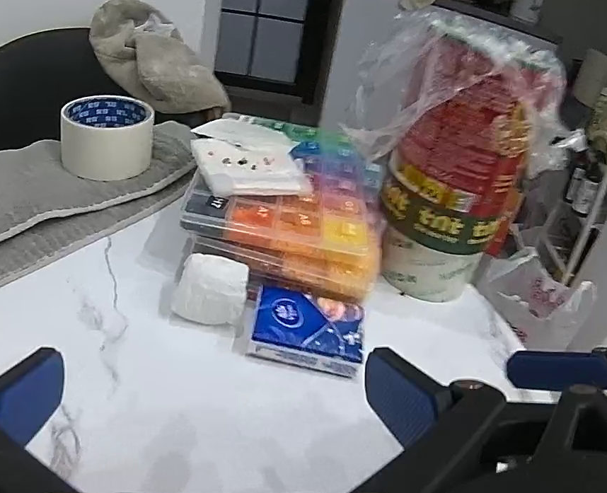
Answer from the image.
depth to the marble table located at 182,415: 28 cm
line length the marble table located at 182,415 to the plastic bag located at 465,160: 24 cm
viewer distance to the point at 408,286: 41 cm
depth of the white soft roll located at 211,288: 32 cm
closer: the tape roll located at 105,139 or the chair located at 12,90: the tape roll
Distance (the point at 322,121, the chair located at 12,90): 162 cm
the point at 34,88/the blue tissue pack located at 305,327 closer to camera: the blue tissue pack located at 305,327
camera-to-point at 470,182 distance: 34 cm
